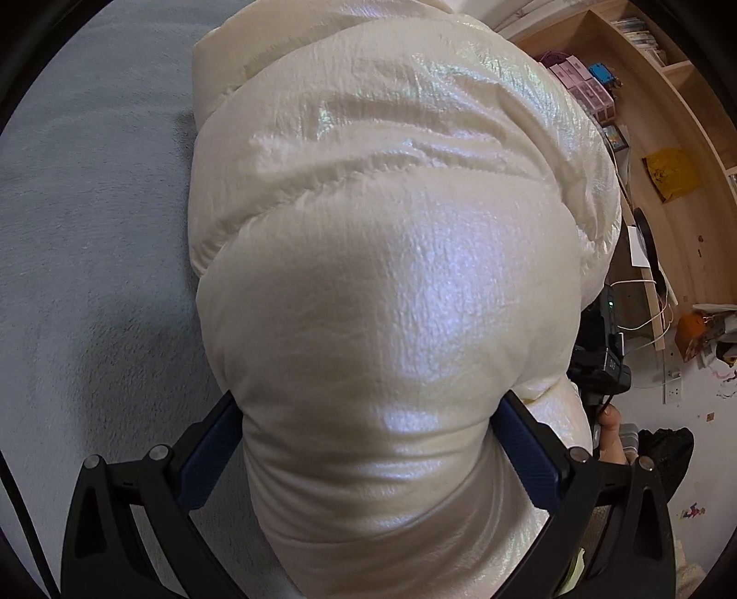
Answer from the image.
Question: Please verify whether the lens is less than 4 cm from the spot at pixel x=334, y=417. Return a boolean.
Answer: false

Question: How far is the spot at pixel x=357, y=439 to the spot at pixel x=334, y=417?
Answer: It's about 8 mm.

